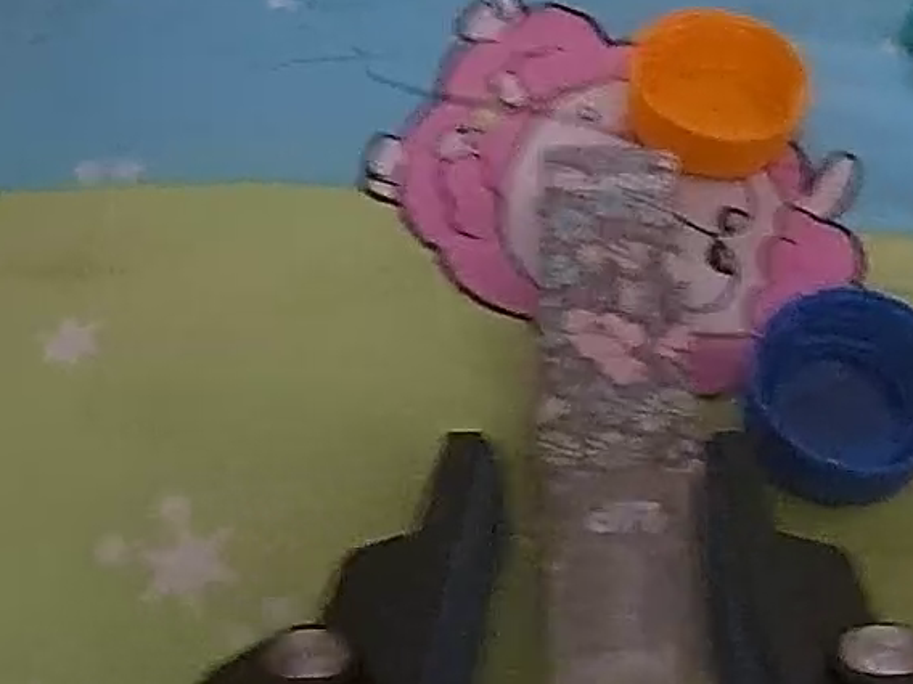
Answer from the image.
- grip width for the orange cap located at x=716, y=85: 3 cm
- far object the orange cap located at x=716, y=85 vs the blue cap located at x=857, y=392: the orange cap
